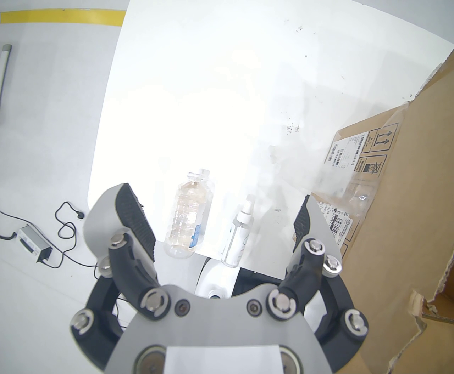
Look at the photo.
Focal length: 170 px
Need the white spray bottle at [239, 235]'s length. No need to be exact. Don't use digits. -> One hundred fifty-four millimetres
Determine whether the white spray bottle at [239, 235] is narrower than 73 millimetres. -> Yes
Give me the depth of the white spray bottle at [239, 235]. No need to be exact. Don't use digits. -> Three hundred thirty-two millimetres
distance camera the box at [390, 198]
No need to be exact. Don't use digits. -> One hundred forty-seven millimetres
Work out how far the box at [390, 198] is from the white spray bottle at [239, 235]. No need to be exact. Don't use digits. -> Two hundred thirty-six millimetres
